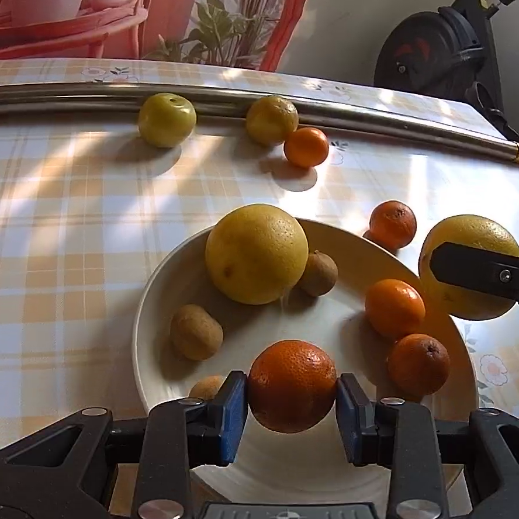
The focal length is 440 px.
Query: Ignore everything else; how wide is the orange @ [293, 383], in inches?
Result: Somewhere near 1.1in.
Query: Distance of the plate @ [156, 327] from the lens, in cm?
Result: Close to 21.2cm.
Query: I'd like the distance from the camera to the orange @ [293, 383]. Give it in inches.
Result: Maybe 5.2in.
